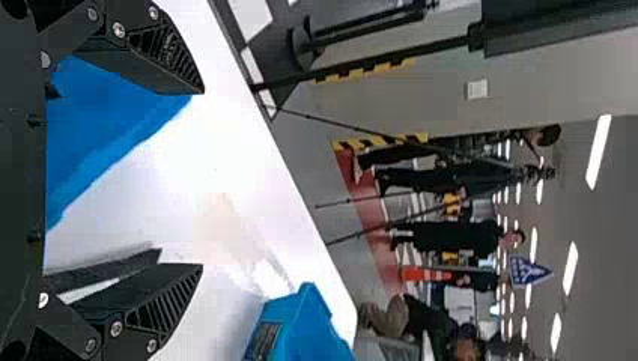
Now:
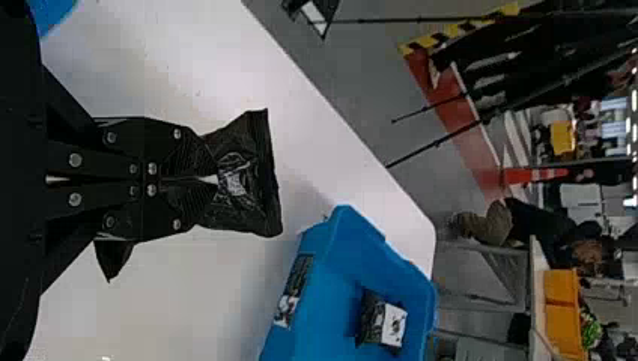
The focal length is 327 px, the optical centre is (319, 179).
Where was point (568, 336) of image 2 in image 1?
out of view
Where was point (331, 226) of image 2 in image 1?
[299, 299]
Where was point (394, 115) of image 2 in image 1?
[318, 200]
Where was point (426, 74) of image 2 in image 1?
[351, 170]
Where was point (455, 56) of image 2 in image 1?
[375, 162]
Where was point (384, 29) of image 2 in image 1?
[322, 125]
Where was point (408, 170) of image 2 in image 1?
hidden
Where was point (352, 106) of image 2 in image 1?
hidden
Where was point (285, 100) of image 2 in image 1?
[271, 184]
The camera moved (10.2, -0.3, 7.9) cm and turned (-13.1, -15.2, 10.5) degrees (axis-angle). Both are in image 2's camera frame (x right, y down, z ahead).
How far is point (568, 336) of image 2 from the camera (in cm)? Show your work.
Match in image 1: out of view, so can't triangulate
Depth ≈ 175.4 cm
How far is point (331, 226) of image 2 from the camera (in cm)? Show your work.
Match in image 1: (299, 299)
Lens distortion: small
Corrected for the turn = (299, 299) rotated by (13.1, 15.2, -10.5) degrees = (400, 215)
Disparity in x = 400 - 331 = 69 px
Pixels from centre = 400 - 319 = 81 px
Depth = (focal length * move right - pixels from centre * move ahead) / disparity = (327 * 10.2 - 81 * 7.9) / 69 = (3335.4 - 639.9) / 69 = 2695.5 / 69 = 39.1 cm
